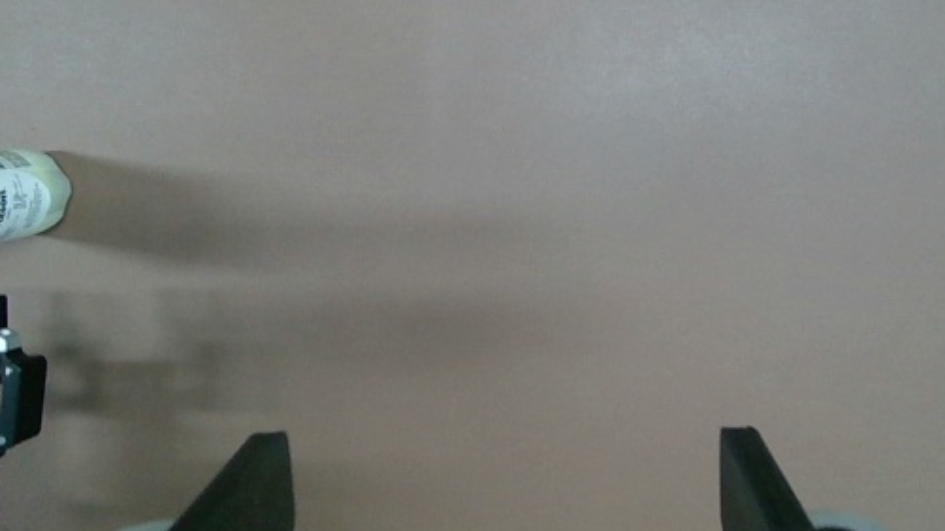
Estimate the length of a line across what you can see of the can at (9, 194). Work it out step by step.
Real size ≈ 7.0 cm
Opposite edges: (9, 149), (9, 240)
Apparent size = 240 − 149 = 91 px
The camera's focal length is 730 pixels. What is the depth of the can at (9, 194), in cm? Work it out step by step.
Depth = focal length × real size ÷ apparent size = 730 × 7.0 ÷ 91 = 56.2 cm
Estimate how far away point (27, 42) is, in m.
0.606
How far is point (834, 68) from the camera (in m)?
0.603
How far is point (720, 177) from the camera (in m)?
0.612
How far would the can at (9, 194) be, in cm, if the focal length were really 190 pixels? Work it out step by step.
Depth = focal length × real size ÷ apparent size = 190 × 7.0 ÷ 91 = 14.6 cm
